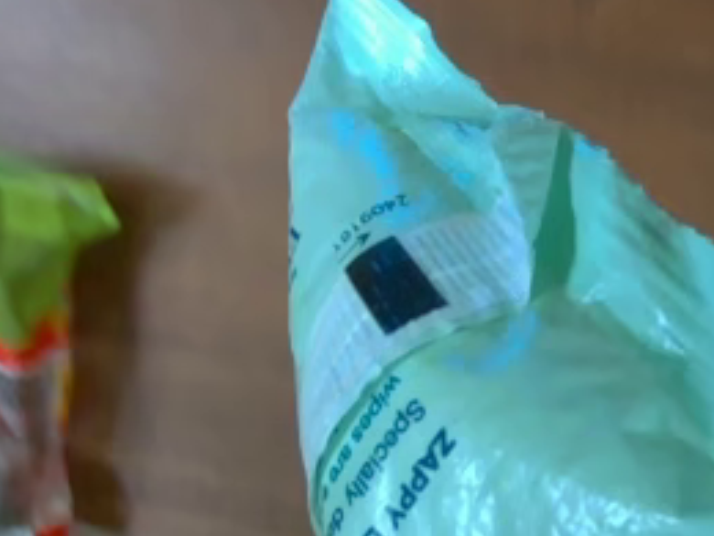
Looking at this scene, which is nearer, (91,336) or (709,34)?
(709,34)

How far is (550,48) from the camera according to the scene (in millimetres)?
300

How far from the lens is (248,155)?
0.33 metres

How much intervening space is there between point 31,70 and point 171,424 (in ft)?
0.45

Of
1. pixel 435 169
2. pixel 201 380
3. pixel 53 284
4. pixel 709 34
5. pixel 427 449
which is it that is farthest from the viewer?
pixel 201 380

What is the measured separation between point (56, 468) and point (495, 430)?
30.5cm

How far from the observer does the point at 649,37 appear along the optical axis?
29.2 cm

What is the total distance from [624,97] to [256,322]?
0.15 m

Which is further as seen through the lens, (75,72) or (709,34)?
(75,72)

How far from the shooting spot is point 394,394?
0.07 metres

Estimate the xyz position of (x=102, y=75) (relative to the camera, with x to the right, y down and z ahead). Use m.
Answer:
(-0.087, -0.067, 0.335)

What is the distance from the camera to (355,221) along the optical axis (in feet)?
0.29

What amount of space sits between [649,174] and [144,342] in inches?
7.69

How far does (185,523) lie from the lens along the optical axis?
1.174 ft

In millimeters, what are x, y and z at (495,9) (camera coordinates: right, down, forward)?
(48, -87, 302)

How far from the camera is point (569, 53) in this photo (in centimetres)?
29.9

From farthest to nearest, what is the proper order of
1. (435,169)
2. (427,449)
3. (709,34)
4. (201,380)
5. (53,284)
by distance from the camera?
(201,380) → (53,284) → (709,34) → (435,169) → (427,449)

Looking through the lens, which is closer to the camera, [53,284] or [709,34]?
[709,34]

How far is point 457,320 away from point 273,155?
0.26 m

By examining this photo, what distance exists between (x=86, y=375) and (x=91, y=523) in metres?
0.06

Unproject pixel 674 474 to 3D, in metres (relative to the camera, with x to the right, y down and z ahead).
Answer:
(0.024, 0.016, 0.065)

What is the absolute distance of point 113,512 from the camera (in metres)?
0.36

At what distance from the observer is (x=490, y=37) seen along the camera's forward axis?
304mm
